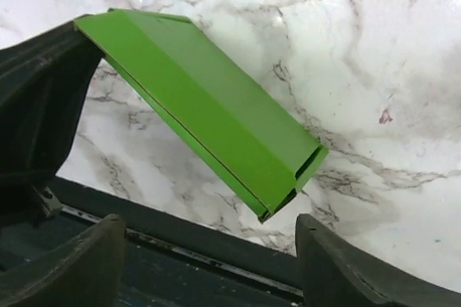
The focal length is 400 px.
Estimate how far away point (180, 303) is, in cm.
33.6
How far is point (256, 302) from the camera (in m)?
0.31
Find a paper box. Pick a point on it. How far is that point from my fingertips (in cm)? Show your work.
Where the fingertips would meet: pixel (208, 224), depth ≈ 14.9 cm
Paper box: pixel (212, 110), depth ≈ 18.7 cm
Forward = object depth − fingertip depth = 18.7 − 14.9 = 3.8 cm
Right of the fingertips ≈ 0.0 cm
Down from the fingertips ≈ -4.9 cm
Straight-line distance = √(forward² + right² + down²) = √(3.8² + 0.0² + (-4.9)²) = 6.2 cm
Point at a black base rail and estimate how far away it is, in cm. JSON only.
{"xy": [202, 266], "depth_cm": 31.8}
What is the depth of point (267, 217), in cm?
18.9
